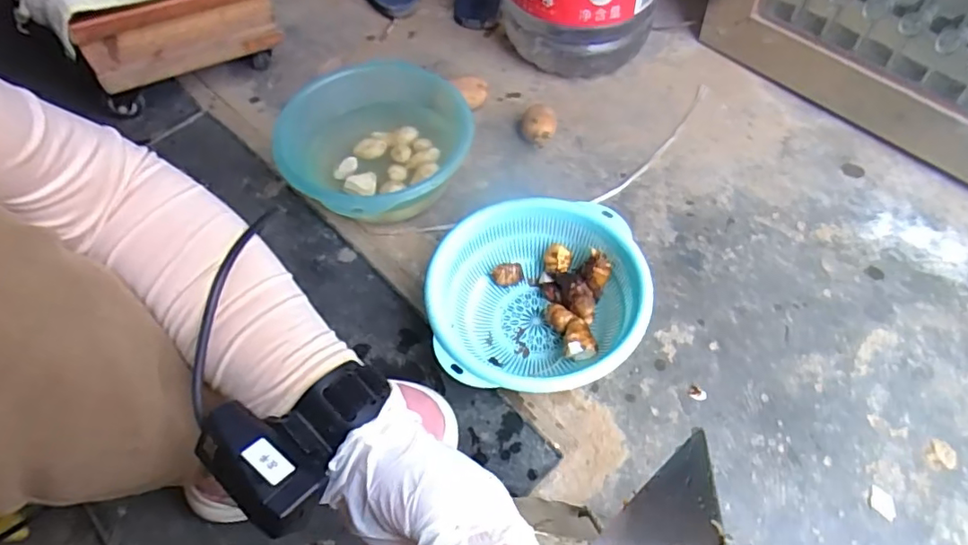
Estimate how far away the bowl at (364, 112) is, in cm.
73.5
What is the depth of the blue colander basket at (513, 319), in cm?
62.7
